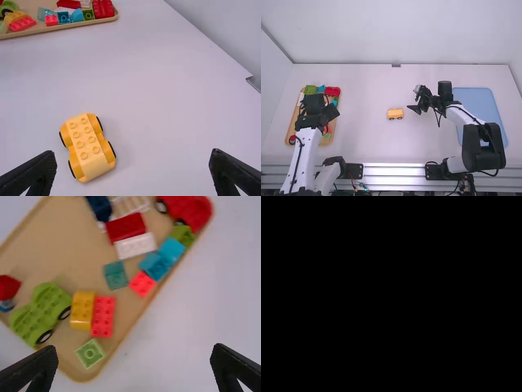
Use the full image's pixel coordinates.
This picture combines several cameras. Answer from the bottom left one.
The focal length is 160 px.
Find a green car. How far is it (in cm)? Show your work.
Position in the image: (41, 314)
Endpoints: (21, 337), (62, 289)
Span in the image = sqrt((62 - 21)^2 + (337 - 289)^2) = 63 px
Actual span: about 9.3 cm
Distance = focal length * actual span / span in the image = 160 * 9.3 / 63 = 23.6 cm
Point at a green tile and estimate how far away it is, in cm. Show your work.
Position in the image: (90, 353)
Endpoints: (80, 360), (100, 347)
Span in the image = sqrt((100 - 80)^2 + (360 - 347)^2) = 24 px
Actual span: about 3.5 cm
Distance = focal length * actual span / span in the image = 160 * 3.5 / 24 = 23.3 cm
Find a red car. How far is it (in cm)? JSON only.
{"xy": [185, 210], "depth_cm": 26.0}
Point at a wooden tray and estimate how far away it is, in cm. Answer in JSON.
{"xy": [77, 241], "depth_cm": 28.2}
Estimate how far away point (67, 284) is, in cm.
27.3
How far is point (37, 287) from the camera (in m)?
0.245
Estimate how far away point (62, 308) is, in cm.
24.1
